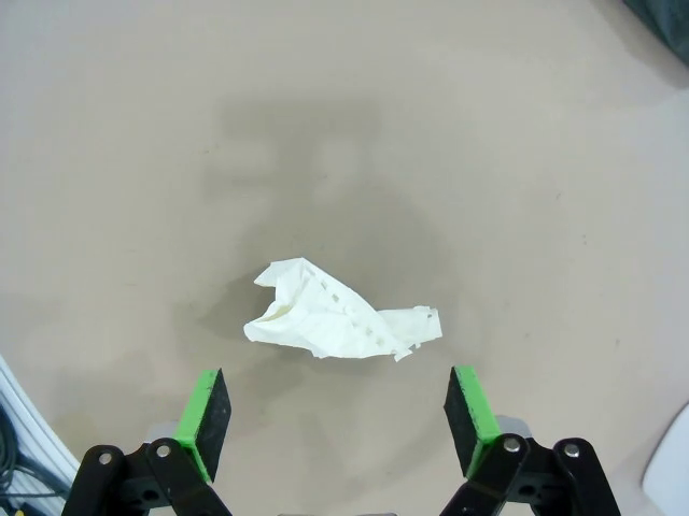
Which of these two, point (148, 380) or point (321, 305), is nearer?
point (321, 305)

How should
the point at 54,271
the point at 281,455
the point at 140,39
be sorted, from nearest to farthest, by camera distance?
1. the point at 140,39
2. the point at 54,271
3. the point at 281,455

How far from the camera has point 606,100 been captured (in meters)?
0.194

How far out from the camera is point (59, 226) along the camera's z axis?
0.586 feet

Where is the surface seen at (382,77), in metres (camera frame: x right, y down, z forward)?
(0.019, -0.097, 0.181)

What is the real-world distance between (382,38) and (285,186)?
0.305 feet

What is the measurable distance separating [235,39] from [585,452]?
22.1 centimetres

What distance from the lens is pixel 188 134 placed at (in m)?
0.178

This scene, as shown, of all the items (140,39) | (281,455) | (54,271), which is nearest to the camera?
(140,39)

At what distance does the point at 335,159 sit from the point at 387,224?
4.2 centimetres

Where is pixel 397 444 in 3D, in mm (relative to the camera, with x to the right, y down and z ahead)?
(34, 112, 231)

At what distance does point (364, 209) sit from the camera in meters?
0.195

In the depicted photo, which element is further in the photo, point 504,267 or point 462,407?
point 504,267

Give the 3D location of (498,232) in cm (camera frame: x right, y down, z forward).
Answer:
(8.6, -2.0, 20.6)

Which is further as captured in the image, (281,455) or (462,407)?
(281,455)

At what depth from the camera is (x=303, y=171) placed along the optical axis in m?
0.188

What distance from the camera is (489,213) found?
0.203 meters

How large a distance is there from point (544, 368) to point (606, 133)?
15.9cm

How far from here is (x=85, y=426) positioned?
0.207 metres

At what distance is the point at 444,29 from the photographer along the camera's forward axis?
0.583ft

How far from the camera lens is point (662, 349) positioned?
24.5 centimetres

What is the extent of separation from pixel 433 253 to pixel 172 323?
0.479ft

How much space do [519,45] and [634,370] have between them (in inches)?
10.03
